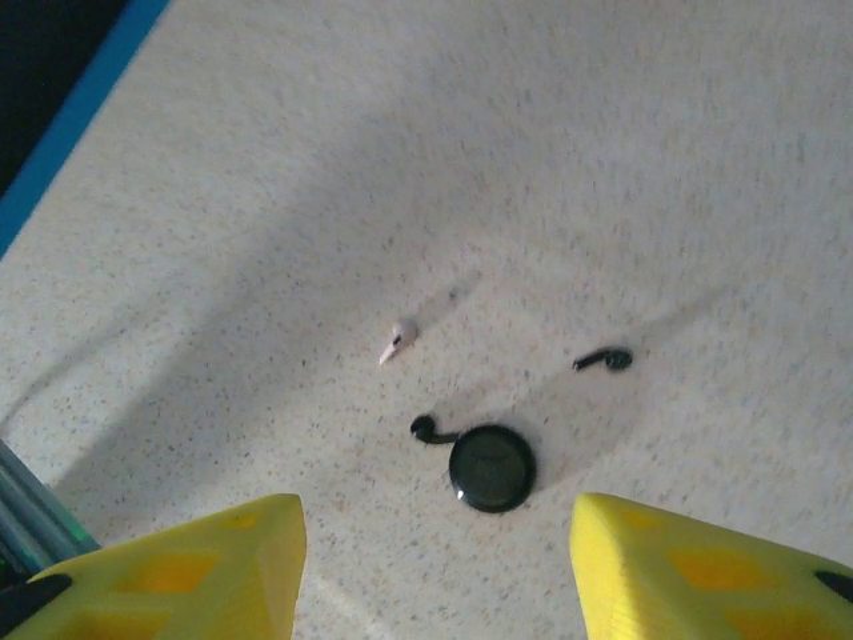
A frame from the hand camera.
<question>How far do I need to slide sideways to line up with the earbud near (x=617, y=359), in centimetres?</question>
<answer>right: 10.2 cm</answer>
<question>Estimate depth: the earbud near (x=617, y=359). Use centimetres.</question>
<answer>28.8 cm</answer>
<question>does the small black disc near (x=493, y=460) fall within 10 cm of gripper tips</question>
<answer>no</answer>
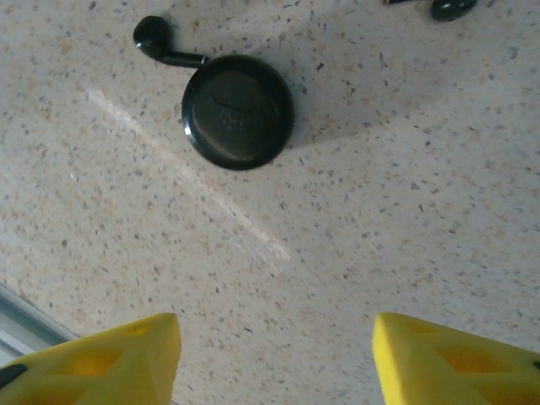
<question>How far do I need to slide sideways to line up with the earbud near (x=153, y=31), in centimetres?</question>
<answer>left: 5.2 cm</answer>
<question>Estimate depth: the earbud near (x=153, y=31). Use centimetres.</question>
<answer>13.9 cm</answer>
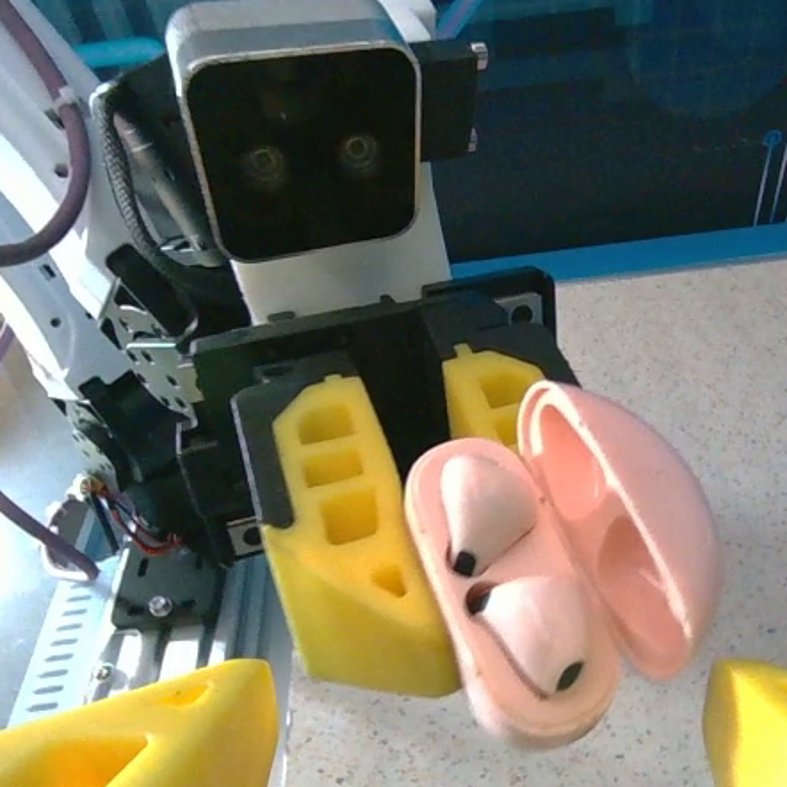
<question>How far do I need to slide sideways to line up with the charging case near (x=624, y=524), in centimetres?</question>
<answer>right: 1.9 cm</answer>
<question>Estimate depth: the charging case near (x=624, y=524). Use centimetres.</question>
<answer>10.0 cm</answer>
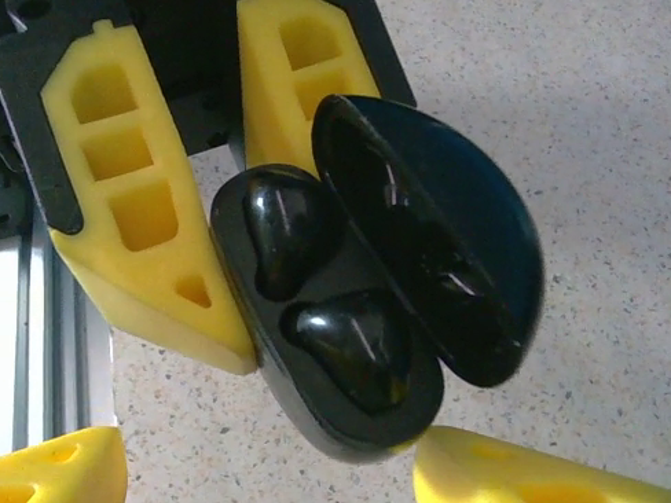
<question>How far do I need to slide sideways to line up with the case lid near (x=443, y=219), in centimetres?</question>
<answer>right: 2.1 cm</answer>
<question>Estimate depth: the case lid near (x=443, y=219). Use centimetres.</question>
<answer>6.6 cm</answer>
